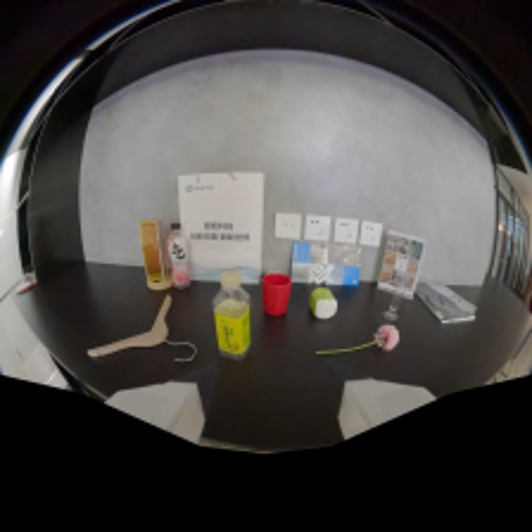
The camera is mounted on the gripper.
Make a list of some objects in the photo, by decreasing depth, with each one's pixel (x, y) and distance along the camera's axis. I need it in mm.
- white paper bag: [222, 214]; 599 mm
- clear glass: [393, 314]; 494 mm
- green and white container: [321, 302]; 486 mm
- red cup: [276, 286]; 478 mm
- wooden clothes hanger: [157, 333]; 406 mm
- pink flower: [388, 336]; 380 mm
- yellow drink bottle: [231, 305]; 324 mm

